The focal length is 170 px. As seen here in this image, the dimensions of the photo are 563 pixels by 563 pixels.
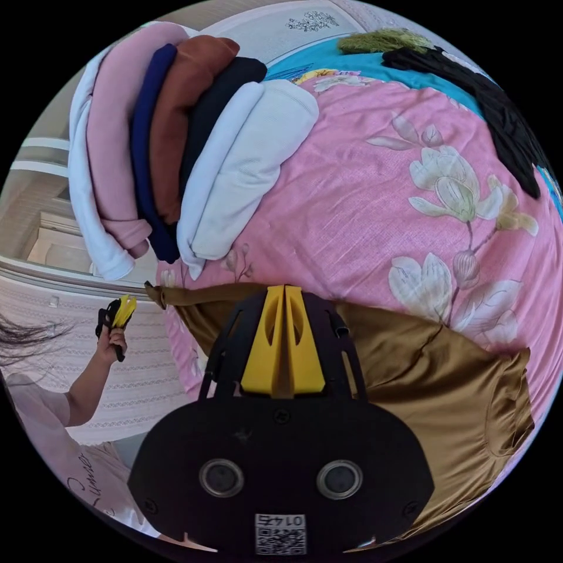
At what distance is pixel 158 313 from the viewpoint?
1.439 meters

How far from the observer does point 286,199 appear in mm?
196

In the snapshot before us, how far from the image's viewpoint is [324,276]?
160 millimetres

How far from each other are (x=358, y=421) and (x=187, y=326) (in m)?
0.333

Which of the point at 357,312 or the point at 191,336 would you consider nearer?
the point at 357,312

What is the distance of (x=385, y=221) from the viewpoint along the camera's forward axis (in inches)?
5.09

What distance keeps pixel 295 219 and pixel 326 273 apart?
0.241 ft

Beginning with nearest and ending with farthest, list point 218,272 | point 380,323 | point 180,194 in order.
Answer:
point 380,323 → point 180,194 → point 218,272

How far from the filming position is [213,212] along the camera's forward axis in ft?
0.673

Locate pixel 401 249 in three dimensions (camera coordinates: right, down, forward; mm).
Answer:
(106, -29, 123)

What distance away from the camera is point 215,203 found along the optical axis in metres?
0.198

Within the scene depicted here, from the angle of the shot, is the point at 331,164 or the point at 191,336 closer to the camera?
the point at 331,164

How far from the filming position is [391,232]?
12.7cm

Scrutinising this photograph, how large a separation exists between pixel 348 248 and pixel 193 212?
0.199 meters

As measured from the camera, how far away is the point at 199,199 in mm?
188

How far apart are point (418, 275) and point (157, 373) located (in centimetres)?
167.3

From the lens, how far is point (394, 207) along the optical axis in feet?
0.411

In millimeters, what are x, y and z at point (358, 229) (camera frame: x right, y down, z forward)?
(73, -50, 143)

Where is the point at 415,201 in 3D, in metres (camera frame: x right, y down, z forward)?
(0.125, -0.076, 0.114)

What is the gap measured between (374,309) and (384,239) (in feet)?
0.211

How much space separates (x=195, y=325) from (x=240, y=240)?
0.168 meters

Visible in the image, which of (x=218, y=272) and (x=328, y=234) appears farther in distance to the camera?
(x=218, y=272)

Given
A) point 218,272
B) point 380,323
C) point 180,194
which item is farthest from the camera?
point 218,272
